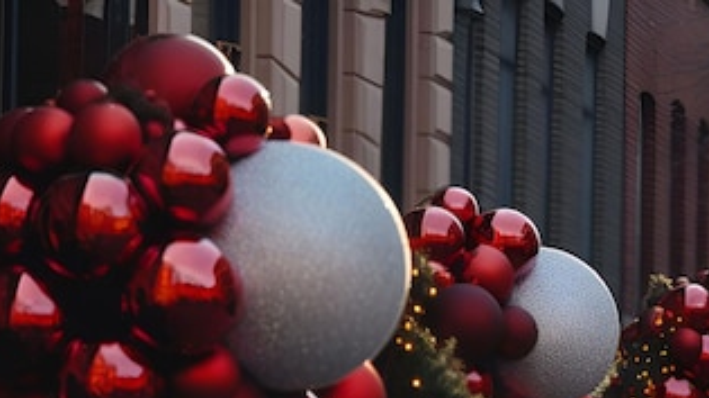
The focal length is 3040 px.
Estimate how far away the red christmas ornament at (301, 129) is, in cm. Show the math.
Opposite edges: (269, 127), (327, 137)
Actual size ~ 16.3 cm
Size in the image = sqrt((327 - 269)**2 + (137 - 127)**2) = 59 px
Depth = focal length * actual size / size in the image = 3040 * 16.3 / 59 = 839.9 cm
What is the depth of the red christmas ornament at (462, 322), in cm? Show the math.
Opposite edges: (467, 283), (467, 360)
Actual size ~ 27.7 cm
Size in the image = 360 - 283 = 77 px
Depth = focal length * actual size / size in the image = 3040 * 27.7 / 77 = 1093.6 cm
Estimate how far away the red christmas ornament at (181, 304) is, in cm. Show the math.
Opposite edges: (183, 239), (183, 355)
Actual size ~ 28.2 cm
Size in the image = 355 - 239 = 116 px
Depth = focal length * actual size / size in the image = 3040 * 28.2 / 116 = 739.0 cm
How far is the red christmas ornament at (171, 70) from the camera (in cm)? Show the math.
Opposite edges: (107, 82), (235, 71)
Actual size ~ 33.8 cm
Size in the image = sqrt((235 - 107)**2 + (82 - 71)**2) = 128 px
Depth = focal length * actual size / size in the image = 3040 * 33.8 / 128 = 802.7 cm
